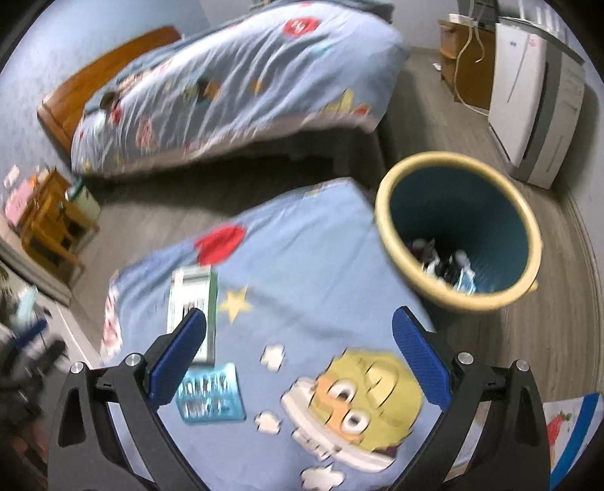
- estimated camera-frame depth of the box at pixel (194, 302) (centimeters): 28.0
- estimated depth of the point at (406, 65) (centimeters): 134.9
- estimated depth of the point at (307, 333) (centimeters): 24.8
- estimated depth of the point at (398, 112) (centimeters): 87.9
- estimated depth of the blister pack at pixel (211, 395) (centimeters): 22.2
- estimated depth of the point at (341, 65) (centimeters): 27.2
